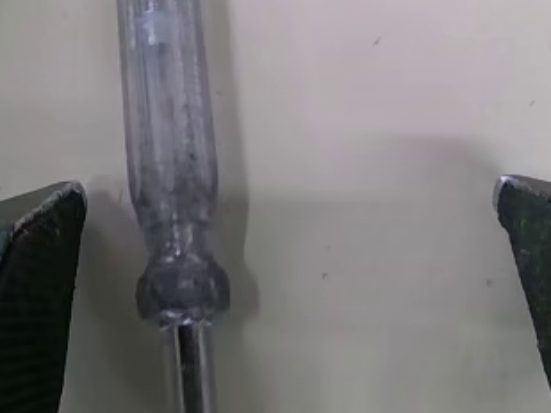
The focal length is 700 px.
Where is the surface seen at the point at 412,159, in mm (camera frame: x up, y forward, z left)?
(7, 107, -21)

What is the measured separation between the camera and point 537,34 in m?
0.114

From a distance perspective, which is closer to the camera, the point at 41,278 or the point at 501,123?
the point at 41,278

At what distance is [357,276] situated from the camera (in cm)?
10.1

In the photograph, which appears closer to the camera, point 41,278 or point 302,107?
point 41,278

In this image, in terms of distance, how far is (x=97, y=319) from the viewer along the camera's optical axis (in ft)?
0.320

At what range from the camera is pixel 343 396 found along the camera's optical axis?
9.6 cm

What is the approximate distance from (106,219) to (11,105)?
0.024 metres

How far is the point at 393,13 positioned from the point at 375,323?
0.051 m

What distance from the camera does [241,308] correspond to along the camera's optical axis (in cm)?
9.9

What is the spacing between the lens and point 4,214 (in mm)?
81

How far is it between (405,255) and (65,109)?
0.056 m

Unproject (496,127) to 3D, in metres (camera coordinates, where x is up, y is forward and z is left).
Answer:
(0.012, 0.109, -0.034)

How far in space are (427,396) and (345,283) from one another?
0.060 feet

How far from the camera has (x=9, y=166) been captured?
103 mm

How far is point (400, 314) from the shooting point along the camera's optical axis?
10.0cm

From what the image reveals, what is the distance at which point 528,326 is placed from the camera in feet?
0.328

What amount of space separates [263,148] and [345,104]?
1.5 centimetres

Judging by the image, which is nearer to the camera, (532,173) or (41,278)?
(41,278)

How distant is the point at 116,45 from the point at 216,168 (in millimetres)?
27

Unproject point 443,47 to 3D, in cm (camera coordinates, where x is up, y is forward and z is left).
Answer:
(2.6, 11.3, -2.7)
